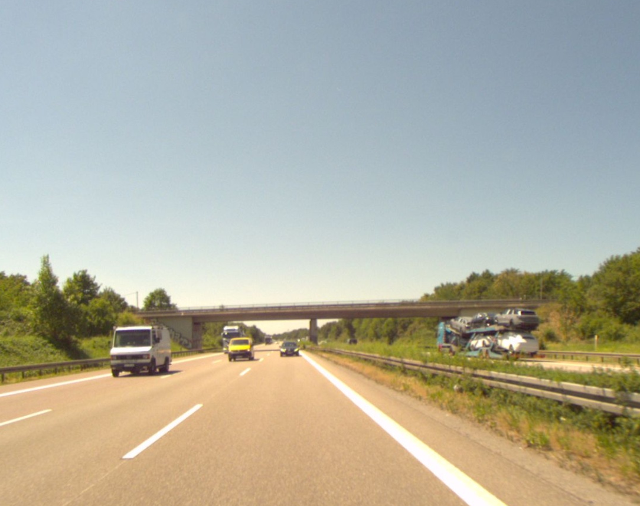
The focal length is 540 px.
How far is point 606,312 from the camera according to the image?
7013cm

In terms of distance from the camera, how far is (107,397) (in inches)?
648

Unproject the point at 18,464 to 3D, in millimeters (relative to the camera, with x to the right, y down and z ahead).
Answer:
(-4336, 3019, 7009)

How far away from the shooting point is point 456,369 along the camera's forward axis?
1320 cm

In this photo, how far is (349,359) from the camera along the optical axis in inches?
1270

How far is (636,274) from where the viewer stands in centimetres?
6813

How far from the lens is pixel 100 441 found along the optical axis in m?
8.70

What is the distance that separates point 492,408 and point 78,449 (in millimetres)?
7726

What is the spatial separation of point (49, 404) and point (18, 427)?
446 cm

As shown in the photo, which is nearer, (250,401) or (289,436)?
(289,436)

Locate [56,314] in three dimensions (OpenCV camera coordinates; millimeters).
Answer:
(-20524, 4825, 40151)

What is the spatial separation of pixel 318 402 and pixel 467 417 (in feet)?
14.9

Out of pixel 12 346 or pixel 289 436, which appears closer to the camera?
pixel 289 436

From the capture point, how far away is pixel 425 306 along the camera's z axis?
8109 centimetres

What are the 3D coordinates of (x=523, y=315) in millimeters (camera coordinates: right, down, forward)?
(14592, 4824, 39843)

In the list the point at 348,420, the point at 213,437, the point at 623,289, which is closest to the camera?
the point at 213,437

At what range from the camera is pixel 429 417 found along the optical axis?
10.8m

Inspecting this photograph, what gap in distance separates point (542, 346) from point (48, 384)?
3168 centimetres

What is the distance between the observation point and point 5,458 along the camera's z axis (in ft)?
24.7

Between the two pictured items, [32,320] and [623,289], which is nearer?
[32,320]

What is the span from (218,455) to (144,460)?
1.05m

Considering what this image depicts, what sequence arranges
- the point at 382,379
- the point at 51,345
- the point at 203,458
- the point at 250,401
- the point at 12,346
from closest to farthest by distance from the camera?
the point at 203,458, the point at 250,401, the point at 382,379, the point at 12,346, the point at 51,345

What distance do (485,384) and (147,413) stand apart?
770 cm
